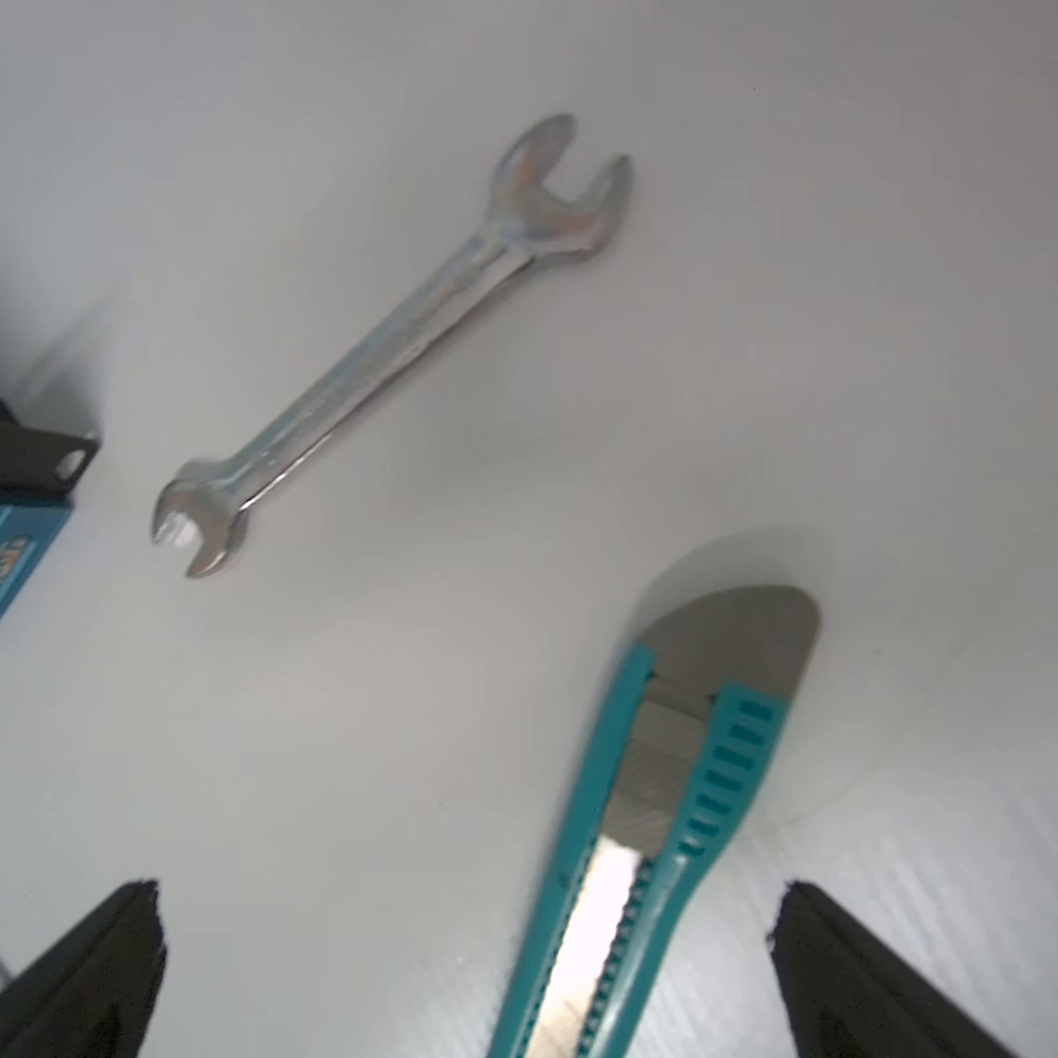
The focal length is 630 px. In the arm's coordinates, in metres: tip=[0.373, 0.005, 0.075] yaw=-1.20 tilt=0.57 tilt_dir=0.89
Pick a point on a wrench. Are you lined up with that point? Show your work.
Wrench: pixel (386, 340)
Where the gripper would land: (545, 789)
Gap right in the picture ~ -0.042 m
Gap up in the picture ~ 0.104 m
Picture right, in the arm's axes = (cos(yaw), sin(yaw)) = (cos(-1.20), sin(-1.20)) = (0.362, -0.932)
Picture up, in the arm's axes = (-sin(yaw), cos(yaw)) = (0.932, 0.362)
Move = gap right * picture right + gap up * picture up = -0.042 * (0.362, -0.932) + 0.104 * (0.932, 0.362) = (0.082, 0.077) m
New position = tip + move = (0.373, 0.005) + (0.082, 0.077) = (0.455, 0.082) m
Length of the move = sqrt(0.082**2 + 0.077**2) = 0.112 m
Lined up (within 0.02 m)? 0.112 >= 0.02, so no
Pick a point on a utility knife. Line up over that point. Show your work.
Utility knife: pixel (649, 829)
Where the gripper would land: (545, 789)
Gap right in the picture ~ 0.024 m
Gap up in the picture ~ -0.002 m
Picture right, in the arm's axes = (cos(yaw), sin(yaw)) = (cos(-1.20), sin(-1.20)) = (0.362, -0.932)
Picture up, in the arm's axes = (-sin(yaw), cos(yaw)) = (0.932, 0.362)
Move = gap right * picture right + gap up * picture up = 0.024 * (0.362, -0.932) + (-0.002) * (0.932, 0.362) = (0.007, -0.023) m
New position = tip + move = (0.373, 0.005) + (0.007, -0.023) = (0.380, -0.018) m
Length of the move = sqrt(0.007**2 + (-0.023)**2) = 0.024 m
Lined up before moving (within 0.02 m)? 0.024 >= 0.02, so no
